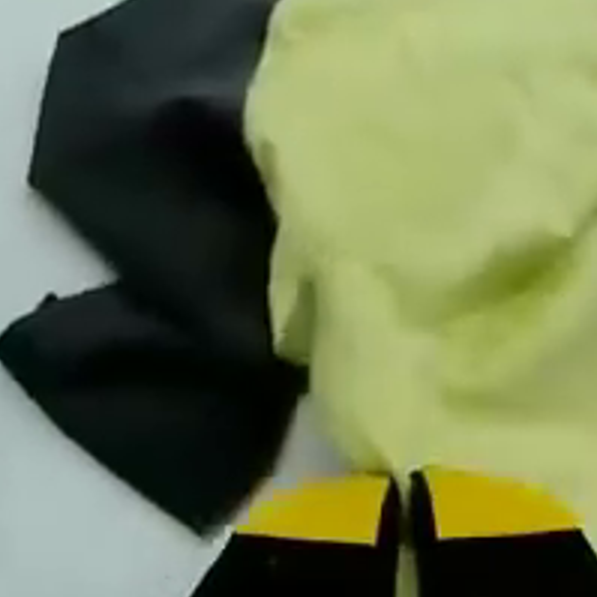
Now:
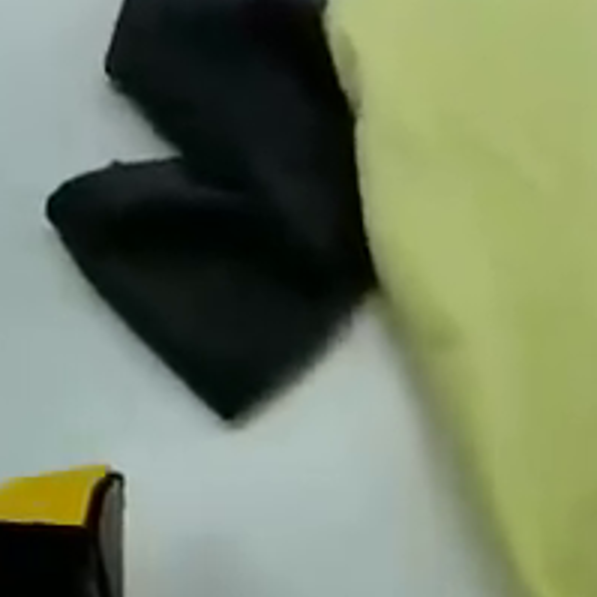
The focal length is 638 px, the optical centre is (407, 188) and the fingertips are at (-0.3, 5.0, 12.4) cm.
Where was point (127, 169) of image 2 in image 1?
[65, 303]
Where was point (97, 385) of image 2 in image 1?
[67, 521]
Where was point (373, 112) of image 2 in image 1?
[288, 211]
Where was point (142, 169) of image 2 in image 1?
[79, 300]
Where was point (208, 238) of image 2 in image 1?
[152, 371]
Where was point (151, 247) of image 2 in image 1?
[102, 384]
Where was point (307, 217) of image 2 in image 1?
[237, 339]
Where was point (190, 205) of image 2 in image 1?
[132, 339]
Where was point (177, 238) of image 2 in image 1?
[125, 373]
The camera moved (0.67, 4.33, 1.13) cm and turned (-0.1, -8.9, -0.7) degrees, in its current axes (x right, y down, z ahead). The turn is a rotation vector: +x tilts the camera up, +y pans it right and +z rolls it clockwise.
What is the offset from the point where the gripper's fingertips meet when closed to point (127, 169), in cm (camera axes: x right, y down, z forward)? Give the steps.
In image 1: (65, 303)
Lens distortion: too large to triangulate
Depth: about 19.3 cm
Right of the camera: about -9.1 cm
Down from the camera: about -0.6 cm
Offset = (right, down, depth) - fingertips = (-9.1, -0.6, 19.3) - (-0.3, 5.0, 12.4) = (-8.8, -5.6, 6.9) cm
Between the fingers? no
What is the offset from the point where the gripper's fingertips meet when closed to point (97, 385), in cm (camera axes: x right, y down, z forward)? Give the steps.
In image 1: (67, 521)
Lens distortion: too large to triangulate
Depth: about 16.3 cm
Right of the camera: about -9.0 cm
Down from the camera: about 5.7 cm
Offset = (right, down, depth) - fingertips = (-9.0, 5.7, 16.3) - (-0.3, 5.0, 12.4) = (-8.7, 0.7, 3.9) cm
Between the fingers? no
